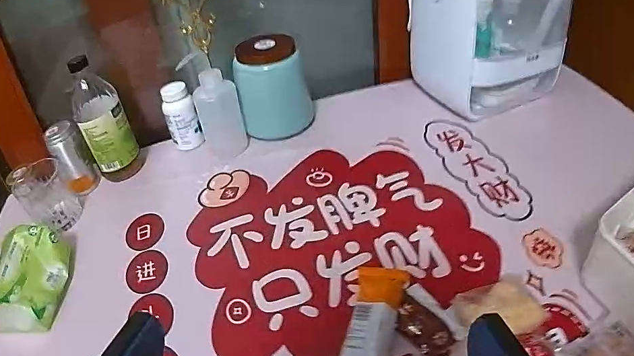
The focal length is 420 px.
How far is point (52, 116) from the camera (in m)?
0.581
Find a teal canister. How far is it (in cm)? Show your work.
Pixel: (267, 66)
Opposite edges: (238, 96), (304, 77)
Apparent span = sqrt((304 - 238)**2 + (96 - 77)**2) = 69 px
True span ~ 9.6 cm
Distance = focal length * true span / apparent span = 420 * 9.6 / 69 = 58.4 cm
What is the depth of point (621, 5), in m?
1.432
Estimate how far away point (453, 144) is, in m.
0.567
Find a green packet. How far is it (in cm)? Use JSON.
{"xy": [19, 291], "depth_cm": 39.5}
